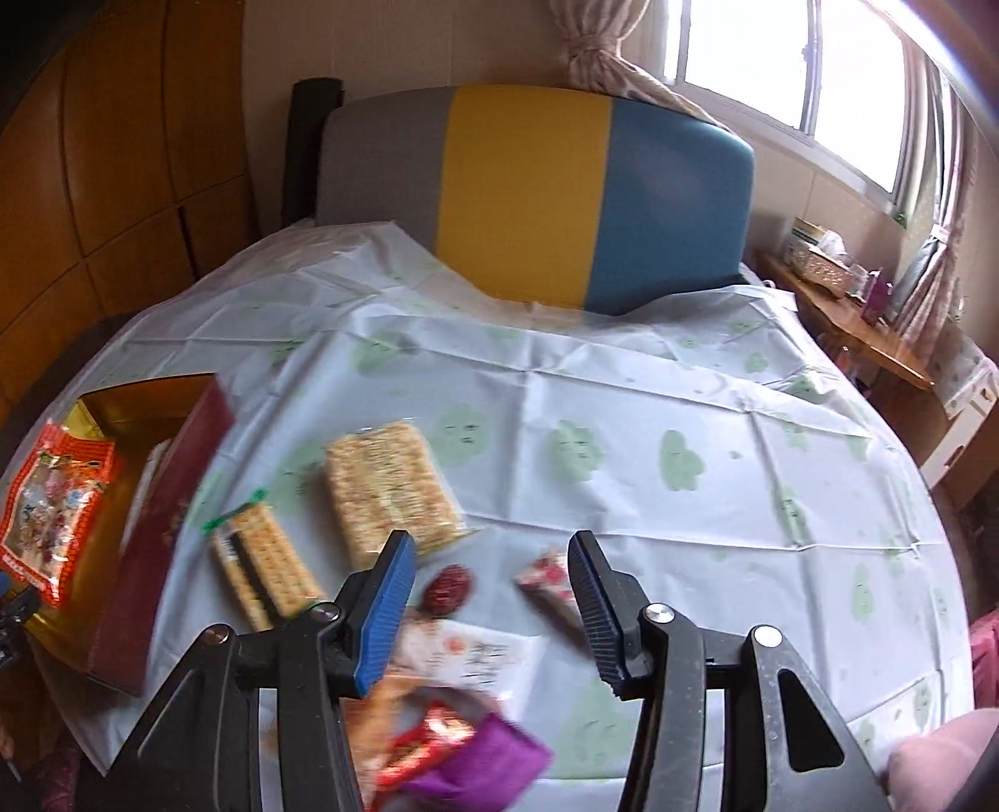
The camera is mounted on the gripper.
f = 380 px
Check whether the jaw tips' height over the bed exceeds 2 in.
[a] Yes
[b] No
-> [a] Yes
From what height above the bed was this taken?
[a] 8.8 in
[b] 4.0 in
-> [a] 8.8 in
